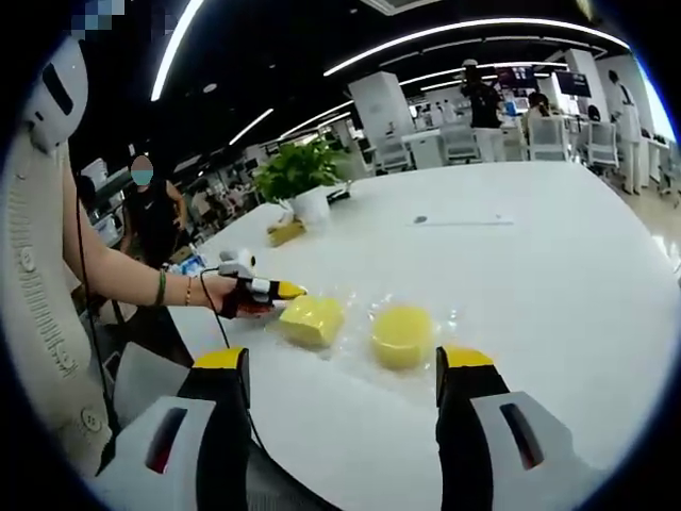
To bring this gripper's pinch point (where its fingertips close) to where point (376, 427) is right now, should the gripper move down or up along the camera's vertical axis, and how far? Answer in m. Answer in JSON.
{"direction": "down", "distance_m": 0.137}

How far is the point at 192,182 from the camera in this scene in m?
4.63

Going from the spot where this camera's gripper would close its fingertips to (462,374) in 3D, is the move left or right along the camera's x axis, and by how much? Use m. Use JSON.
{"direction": "right", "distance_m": 0.038}

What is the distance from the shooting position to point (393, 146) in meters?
3.28

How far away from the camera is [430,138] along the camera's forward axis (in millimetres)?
2669

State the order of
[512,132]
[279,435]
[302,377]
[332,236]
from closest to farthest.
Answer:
1. [279,435]
2. [302,377]
3. [332,236]
4. [512,132]

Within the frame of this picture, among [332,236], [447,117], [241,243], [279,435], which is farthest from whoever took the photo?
[447,117]

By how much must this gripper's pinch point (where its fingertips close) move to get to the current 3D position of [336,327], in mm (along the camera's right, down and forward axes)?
(-20, 66, 221)

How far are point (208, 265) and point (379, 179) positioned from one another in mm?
993

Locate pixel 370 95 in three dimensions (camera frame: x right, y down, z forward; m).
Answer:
(0.712, -3.891, 4.564)

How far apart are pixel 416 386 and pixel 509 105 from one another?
3626 mm

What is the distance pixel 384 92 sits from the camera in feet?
14.59

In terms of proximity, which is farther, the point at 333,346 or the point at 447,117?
the point at 447,117

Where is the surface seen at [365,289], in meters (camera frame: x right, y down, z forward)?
(0.044, 0.069, 0.415)

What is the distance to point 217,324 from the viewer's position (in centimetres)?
48.3

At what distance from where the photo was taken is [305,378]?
0.926 ft

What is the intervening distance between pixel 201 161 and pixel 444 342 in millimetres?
6283

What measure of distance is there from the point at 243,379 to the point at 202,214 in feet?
19.84

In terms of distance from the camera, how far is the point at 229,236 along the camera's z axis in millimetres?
1335

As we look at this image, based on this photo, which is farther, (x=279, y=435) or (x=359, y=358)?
(x=359, y=358)

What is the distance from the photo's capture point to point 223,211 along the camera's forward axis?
16.915 ft

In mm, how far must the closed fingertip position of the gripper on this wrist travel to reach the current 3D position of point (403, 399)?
151

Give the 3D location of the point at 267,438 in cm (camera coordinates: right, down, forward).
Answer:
(-9.6, 24.1, 20.4)

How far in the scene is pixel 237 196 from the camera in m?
5.25

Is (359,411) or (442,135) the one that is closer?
(359,411)

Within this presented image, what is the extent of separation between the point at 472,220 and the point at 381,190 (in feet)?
1.79

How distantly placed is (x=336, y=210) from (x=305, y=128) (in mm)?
5095
